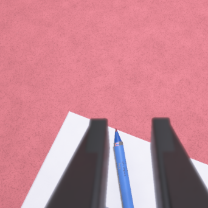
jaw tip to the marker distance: 20.5 cm.
